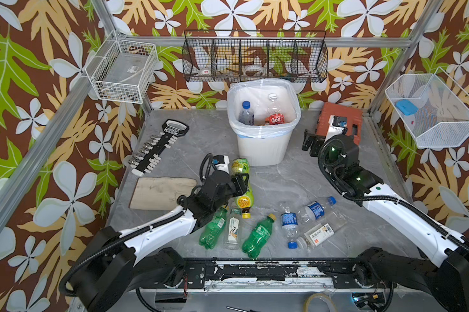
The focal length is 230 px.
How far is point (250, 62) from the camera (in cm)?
100.2
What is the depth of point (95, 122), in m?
0.834
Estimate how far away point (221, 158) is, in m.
0.766
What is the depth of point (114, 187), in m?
0.965
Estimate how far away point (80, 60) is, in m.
0.762
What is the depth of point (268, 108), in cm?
94.5
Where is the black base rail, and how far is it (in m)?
(206, 274), 0.763 m
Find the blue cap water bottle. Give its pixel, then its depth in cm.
(315, 210), 84.3 cm
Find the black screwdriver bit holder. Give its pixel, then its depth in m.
(142, 163), 1.014 m
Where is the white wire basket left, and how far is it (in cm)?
(121, 71), 86.5 cm
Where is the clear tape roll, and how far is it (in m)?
(252, 69), 0.997 m
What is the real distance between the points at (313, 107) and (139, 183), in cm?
90.9
